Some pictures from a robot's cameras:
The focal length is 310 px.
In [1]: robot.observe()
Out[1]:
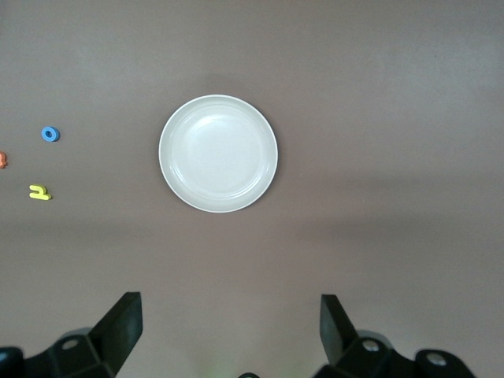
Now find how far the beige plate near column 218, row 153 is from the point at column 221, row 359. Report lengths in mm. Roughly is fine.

437

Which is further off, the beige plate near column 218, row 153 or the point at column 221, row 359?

point at column 221, row 359

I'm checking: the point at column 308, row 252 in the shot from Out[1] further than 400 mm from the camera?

Yes

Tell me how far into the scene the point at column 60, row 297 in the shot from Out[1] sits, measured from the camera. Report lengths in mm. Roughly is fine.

607

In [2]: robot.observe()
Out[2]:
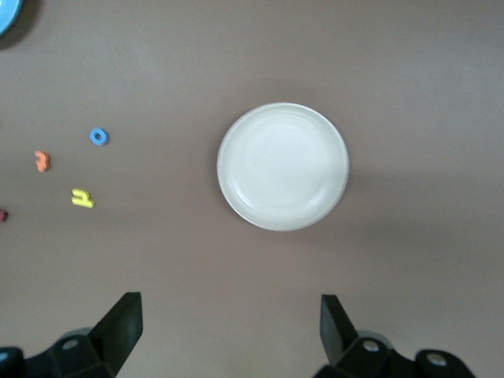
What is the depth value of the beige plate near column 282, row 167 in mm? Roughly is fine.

486

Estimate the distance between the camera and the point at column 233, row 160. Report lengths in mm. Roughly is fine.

480

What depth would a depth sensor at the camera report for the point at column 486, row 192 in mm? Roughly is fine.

497

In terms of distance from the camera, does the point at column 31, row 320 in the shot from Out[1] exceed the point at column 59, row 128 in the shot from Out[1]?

Yes

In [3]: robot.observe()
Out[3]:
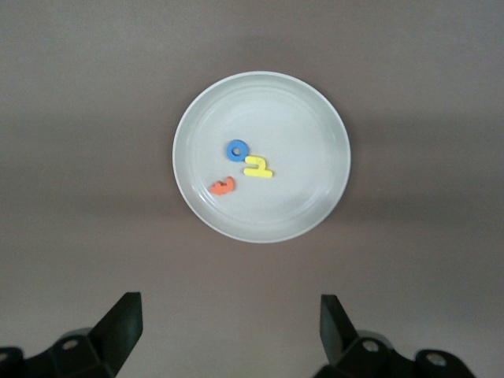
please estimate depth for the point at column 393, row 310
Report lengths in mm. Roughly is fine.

427

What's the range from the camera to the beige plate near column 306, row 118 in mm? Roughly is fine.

335

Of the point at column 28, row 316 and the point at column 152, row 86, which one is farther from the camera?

point at column 28, row 316

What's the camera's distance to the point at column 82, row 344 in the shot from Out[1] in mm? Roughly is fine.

103

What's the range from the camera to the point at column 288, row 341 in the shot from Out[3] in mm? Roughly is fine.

464

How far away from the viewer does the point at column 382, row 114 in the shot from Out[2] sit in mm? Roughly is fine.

469

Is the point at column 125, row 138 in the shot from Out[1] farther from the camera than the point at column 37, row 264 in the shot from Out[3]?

Yes

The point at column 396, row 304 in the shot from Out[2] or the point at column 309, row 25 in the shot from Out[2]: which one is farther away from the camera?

point at column 396, row 304 in the shot from Out[2]

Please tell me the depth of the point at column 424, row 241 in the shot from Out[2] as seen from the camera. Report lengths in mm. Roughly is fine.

520

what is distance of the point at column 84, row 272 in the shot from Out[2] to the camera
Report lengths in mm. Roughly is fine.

547

